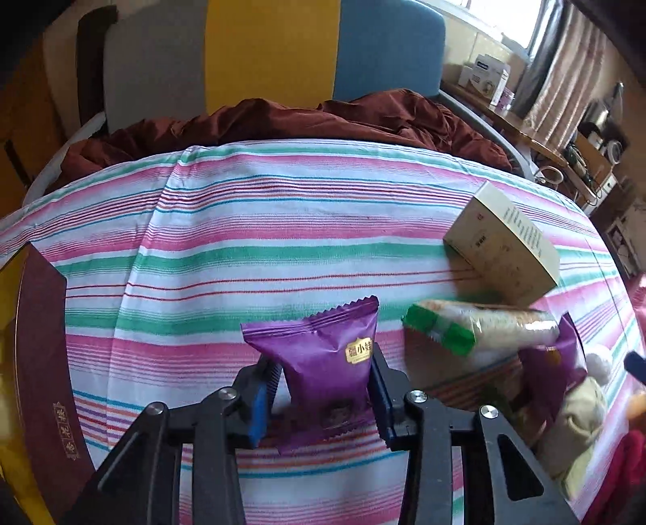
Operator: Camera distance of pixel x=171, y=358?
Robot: about 0.117 m
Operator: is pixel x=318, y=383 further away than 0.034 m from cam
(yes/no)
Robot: yes
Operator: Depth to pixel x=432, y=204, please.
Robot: about 0.212 m
